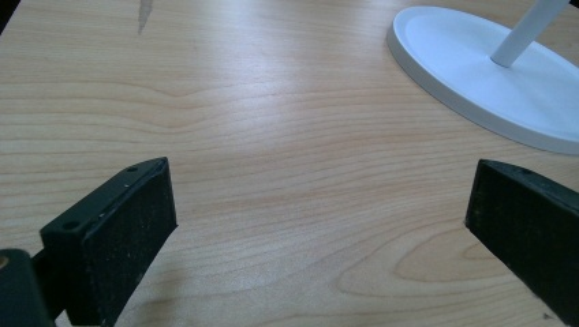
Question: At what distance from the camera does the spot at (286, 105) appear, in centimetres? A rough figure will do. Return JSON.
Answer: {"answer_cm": 18}

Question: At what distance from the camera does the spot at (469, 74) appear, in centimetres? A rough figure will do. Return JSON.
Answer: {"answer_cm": 24}

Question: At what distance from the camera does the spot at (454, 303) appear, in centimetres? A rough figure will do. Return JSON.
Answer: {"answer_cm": 12}

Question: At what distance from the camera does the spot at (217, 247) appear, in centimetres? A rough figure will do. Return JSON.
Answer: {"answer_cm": 12}

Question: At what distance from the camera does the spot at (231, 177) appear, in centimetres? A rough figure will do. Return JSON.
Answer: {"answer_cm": 14}

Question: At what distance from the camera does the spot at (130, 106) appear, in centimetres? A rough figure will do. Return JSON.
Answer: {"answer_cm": 15}

